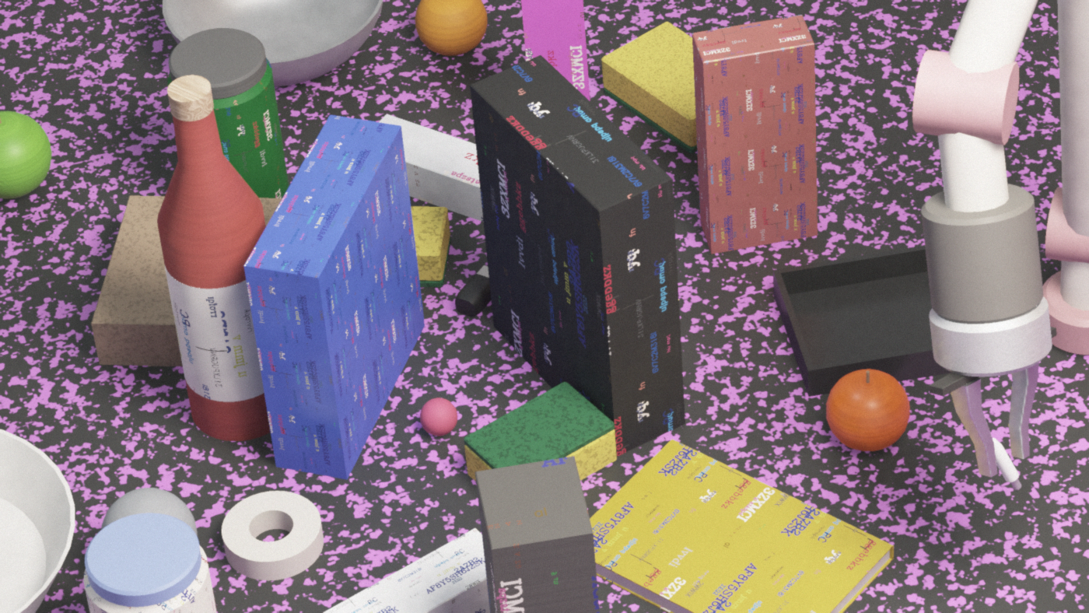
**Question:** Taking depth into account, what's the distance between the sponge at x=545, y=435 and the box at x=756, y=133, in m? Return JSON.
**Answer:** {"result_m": 0.30}

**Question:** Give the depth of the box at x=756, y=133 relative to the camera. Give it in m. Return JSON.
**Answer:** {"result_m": 2.64}

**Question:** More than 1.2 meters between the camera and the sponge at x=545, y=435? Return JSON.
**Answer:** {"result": true}

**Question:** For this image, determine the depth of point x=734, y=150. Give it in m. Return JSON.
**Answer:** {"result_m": 2.64}

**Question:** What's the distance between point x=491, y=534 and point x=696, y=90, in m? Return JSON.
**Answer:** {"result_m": 0.52}

